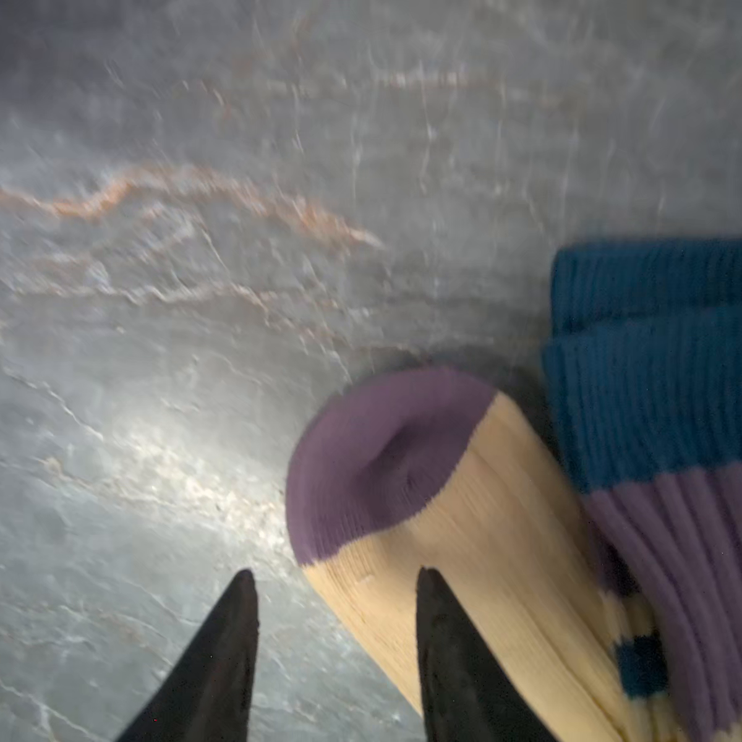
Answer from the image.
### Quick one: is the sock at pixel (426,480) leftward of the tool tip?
No.

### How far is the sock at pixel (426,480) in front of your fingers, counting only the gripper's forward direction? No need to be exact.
Roughly 3 cm.

